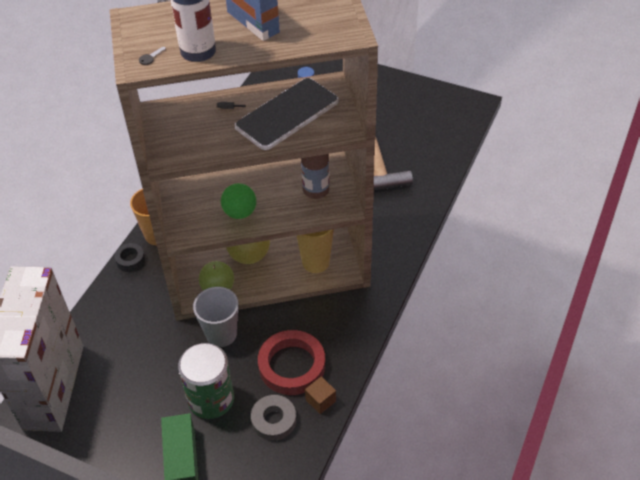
### Guess how far the bottle @ (315, 176) is from the lens. Answer in metres. Answer in JSON.
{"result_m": 1.4}

### What's the camera depth reading for the spot at pixel (14, 261)? Answer in metres. Answer in JSON.
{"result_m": 2.7}

### How much distance separates the camera from the cup @ (217, 310)? Answer in metres. Answer in JSON.
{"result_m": 1.5}

### Please tell me the depth of the phone @ (286, 113) as seen from the camera. Answer in metres. Answer in JSON.
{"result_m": 1.3}

